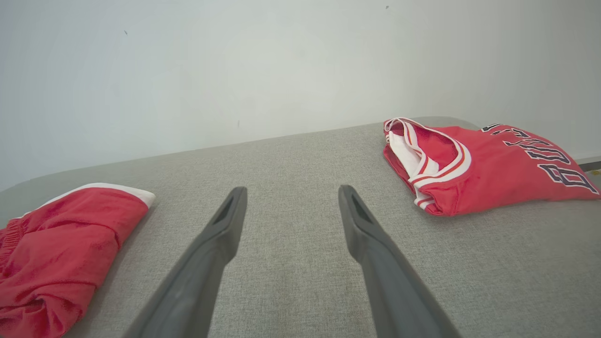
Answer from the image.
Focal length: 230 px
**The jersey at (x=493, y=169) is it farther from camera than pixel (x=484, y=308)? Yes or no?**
yes

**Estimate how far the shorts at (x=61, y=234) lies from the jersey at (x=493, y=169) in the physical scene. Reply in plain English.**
~16.8 inches

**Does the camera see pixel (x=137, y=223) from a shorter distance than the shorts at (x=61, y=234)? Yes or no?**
no

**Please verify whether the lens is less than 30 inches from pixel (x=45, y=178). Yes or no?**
yes

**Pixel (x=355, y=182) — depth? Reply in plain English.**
It's 11.2 inches away.

